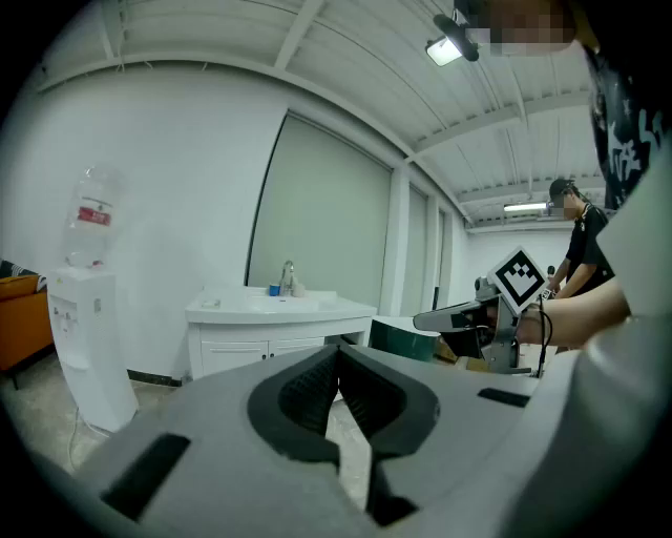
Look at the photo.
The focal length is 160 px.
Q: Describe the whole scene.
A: This is a wide fisheye view of a white room with a beamed ceiling, seen from a grey gripper with black jaws. On the left are a water dispenser and part of an orange seat, with a white sink cabinet in front of a large window or panel in the middle. On the right, a person's arm reaches toward another device carrying a black and white square marker, and someone in a dark cap and shirt stands further back.
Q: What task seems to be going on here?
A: Unclear, but people are handling gripper equipment.
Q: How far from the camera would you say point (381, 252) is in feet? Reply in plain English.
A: 6.4 feet, roughly.
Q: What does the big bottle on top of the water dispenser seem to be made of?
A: It seems to be made of clear plastic.
